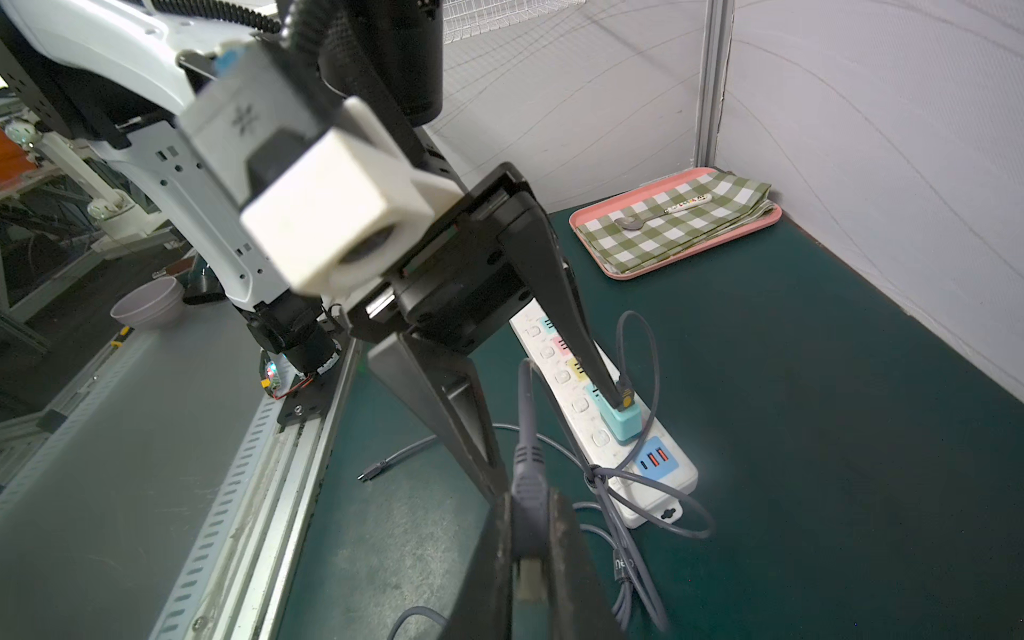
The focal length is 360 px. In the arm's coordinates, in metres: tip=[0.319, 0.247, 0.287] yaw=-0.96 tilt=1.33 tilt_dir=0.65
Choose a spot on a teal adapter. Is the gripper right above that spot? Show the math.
Teal adapter: pixel (624, 421)
Where the gripper would land: (527, 517)
Gap right in the picture ≈ 0.061 m
Gap up in the picture ≈ 0.155 m
Picture right, in the arm's axes = (cos(yaw), sin(yaw)) = (cos(-0.96), sin(-0.96)) = (0.574, -0.819)
Picture up, in the arm's axes = (-sin(yaw), cos(yaw)) = (0.819, 0.574)
Move = gap right × picture right + gap up × picture up = 0.061 × (0.574, -0.819) + 0.155 × (0.819, 0.574) = (0.162, 0.039) m
New position = tip + move = (0.319, 0.247) + (0.162, 0.039) = (0.481, 0.286) m
Distance to move = √(0.162² + 0.039²) = 0.167 m
Lined up (within 0.02 m)? 0.167 ≥ 0.02, so no
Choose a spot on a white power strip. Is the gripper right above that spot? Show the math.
White power strip: pixel (663, 463)
Where the gripper would land: (527, 517)
Gap right in the picture ≈ 0.094 m
Gap up in the picture ≈ 0.134 m
Picture right, in the arm's axes = (cos(yaw), sin(yaw)) = (cos(-0.96), sin(-0.96)) = (0.574, -0.819)
Picture up, in the arm's axes = (-sin(yaw), cos(yaw)) = (0.819, 0.574)
Move = gap right × picture right + gap up × picture up = 0.094 × (0.574, -0.819) + 0.134 × (0.819, 0.574) = (0.164, 0.000) m
New position = tip + move = (0.319, 0.247) + (0.164, 0.000) = (0.483, 0.247) m
Distance to move = √(0.164² + 0.000²) = 0.164 m
Lined up (within 0.02 m)? 0.164 ≥ 0.02, so no
